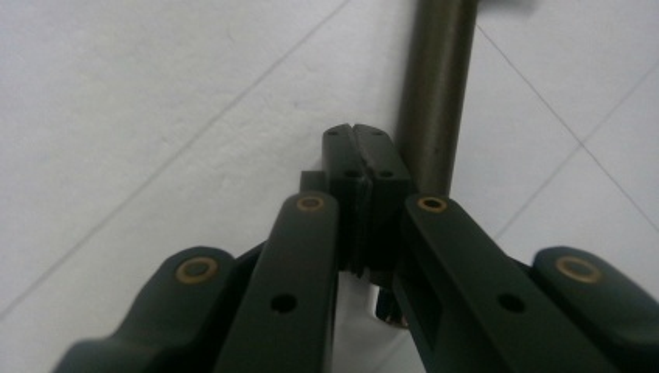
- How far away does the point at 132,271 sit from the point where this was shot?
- 0.103m
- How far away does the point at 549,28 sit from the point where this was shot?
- 0.121m
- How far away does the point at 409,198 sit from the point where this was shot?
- 0.082m
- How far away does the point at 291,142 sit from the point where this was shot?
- 0.110m
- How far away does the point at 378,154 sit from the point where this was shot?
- 0.090m
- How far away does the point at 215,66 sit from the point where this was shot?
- 0.107m
